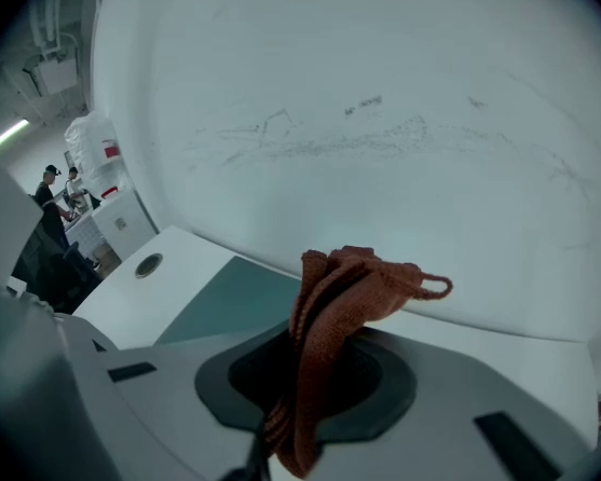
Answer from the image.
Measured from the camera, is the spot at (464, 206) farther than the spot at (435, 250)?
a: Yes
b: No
b: No
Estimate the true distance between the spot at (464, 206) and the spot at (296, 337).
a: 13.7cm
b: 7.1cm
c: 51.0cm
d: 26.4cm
a: 13.7cm
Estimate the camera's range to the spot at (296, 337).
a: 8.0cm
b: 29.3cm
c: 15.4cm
a: 8.0cm
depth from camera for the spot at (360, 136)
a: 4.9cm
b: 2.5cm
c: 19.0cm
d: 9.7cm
d: 9.7cm
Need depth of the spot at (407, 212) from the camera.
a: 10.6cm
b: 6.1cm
a: 10.6cm
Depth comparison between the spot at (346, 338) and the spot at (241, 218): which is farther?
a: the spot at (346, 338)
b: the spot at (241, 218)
b: the spot at (241, 218)
